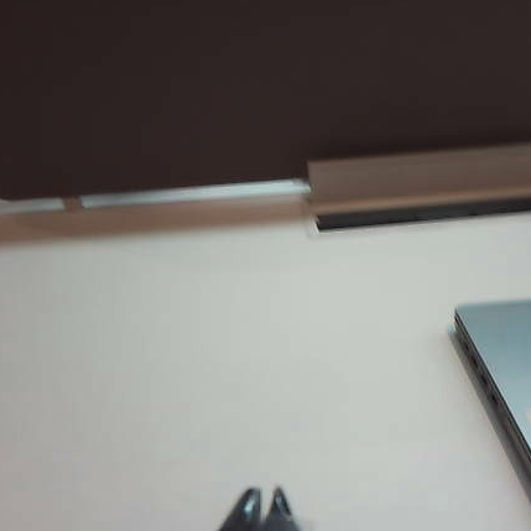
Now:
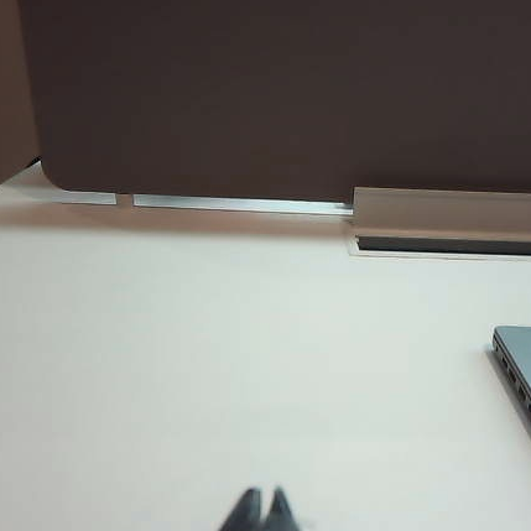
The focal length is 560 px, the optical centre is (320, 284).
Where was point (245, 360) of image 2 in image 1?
[203, 377]
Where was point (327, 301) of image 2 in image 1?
[286, 296]
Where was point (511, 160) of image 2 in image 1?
[468, 115]
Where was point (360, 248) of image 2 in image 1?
[321, 228]
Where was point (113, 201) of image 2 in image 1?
[60, 206]
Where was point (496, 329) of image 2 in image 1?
[457, 309]
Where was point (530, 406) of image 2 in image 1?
[492, 395]
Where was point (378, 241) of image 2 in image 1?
[338, 218]
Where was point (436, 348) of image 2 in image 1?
[398, 337]
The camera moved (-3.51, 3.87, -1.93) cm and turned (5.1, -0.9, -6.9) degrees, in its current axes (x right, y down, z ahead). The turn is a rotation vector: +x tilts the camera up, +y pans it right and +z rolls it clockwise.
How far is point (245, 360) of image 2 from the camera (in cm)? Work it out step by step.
Same point in image 1: (203, 377)
Lens distortion: small
With the camera's turn undone = (203, 377) rotated by (-5.1, 0.9, 6.9) degrees = (197, 414)
Disparity in y = 414 - 360 = 54 px
Pixels from centre = 414 - 284 = 130 px
Depth = (focal length * move down - pixels from centre * move ahead) / disparity = (560 * 3.87 - 130 * (-1.93)) / 54 = (2167.2 - (-250.9)) / 54 = 2418.1 / 54 = 44.8 cm
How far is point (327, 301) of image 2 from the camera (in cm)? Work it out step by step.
Same point in image 1: (286, 296)
Lens distortion: small
With the camera's turn undone = (286, 296) rotated by (-5.1, 0.9, 6.9) degrees = (290, 342)
Disparity in y = 342 - 301 = 41 px
Pixels from centre = 342 - 284 = 58 px
Depth = (focal length * move down - pixels from centre * move ahead) / disparity = (560 * 3.87 - 58 * (-1.93)) / 41 = (2167.2 - (-111.94)) / 41 = 2279.14 / 41 = 55.6 cm
